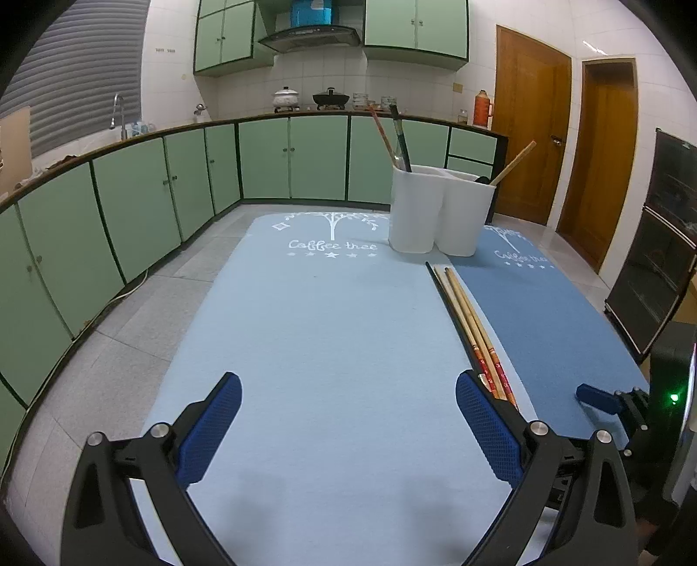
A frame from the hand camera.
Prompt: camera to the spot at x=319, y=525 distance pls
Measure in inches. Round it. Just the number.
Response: 5

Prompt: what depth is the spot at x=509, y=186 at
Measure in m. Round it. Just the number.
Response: 2.16

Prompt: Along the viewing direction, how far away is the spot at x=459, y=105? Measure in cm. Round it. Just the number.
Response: 180

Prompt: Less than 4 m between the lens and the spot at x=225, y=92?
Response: yes

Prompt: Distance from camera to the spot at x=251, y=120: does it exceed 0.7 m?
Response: yes

